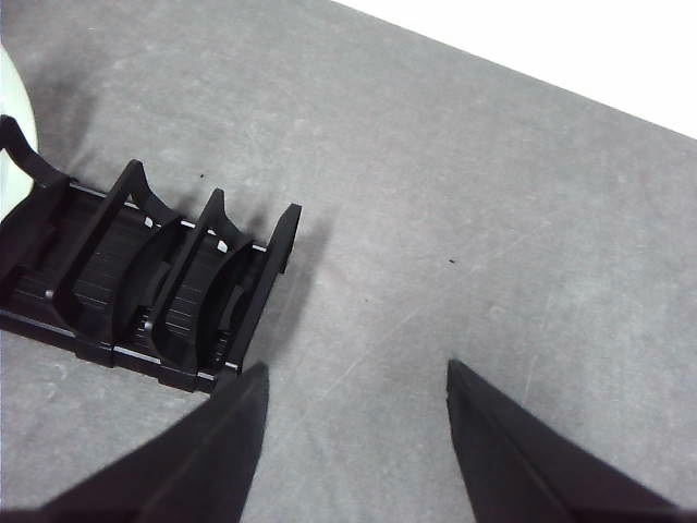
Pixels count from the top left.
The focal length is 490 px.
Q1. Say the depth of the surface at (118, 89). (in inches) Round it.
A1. Approximately 17 in

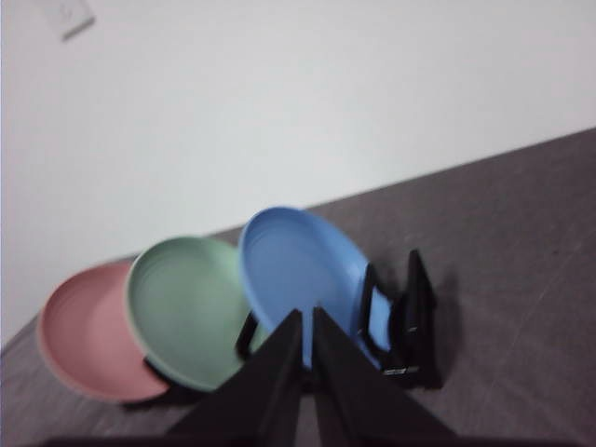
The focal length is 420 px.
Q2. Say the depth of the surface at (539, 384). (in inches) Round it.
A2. Approximately 14 in

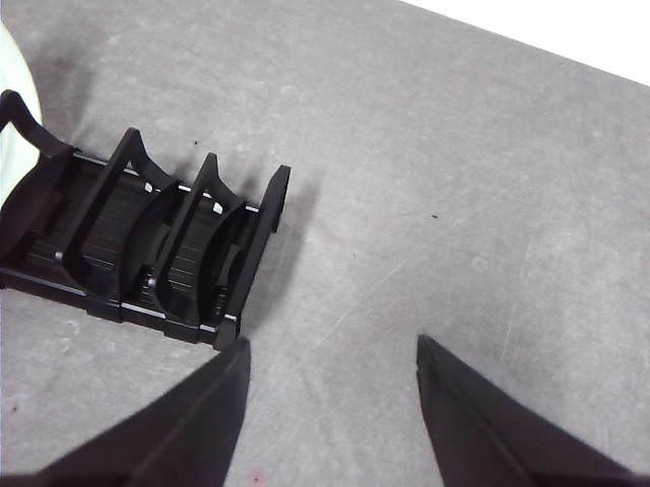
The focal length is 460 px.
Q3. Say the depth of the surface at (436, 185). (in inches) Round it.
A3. Approximately 17 in

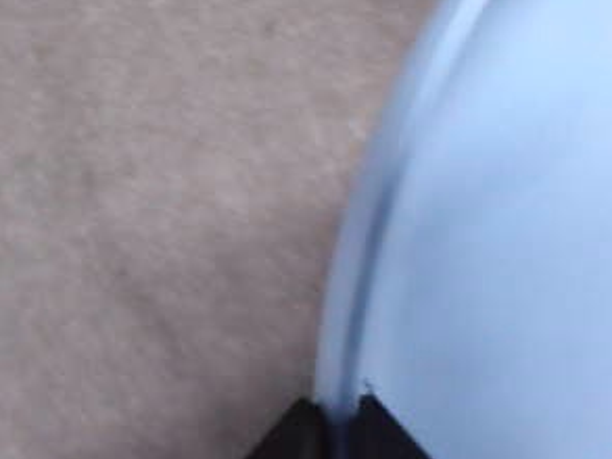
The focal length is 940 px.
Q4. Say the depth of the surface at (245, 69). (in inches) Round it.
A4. Approximately 11 in

